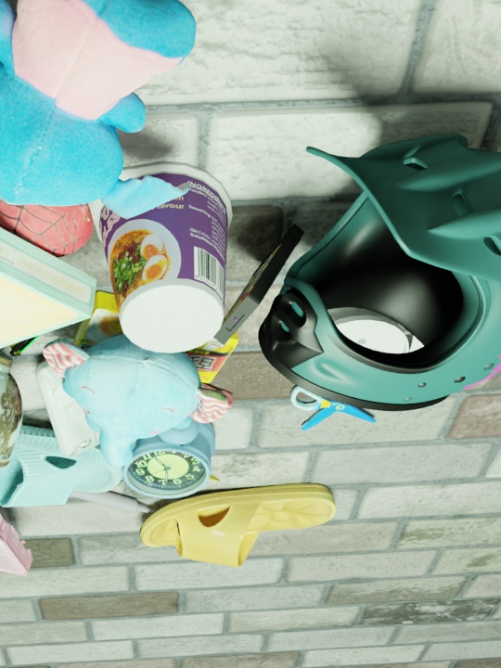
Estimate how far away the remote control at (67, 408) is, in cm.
91.0
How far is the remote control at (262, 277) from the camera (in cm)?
73.1
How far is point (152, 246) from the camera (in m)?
0.645
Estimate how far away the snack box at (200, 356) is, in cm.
85.6
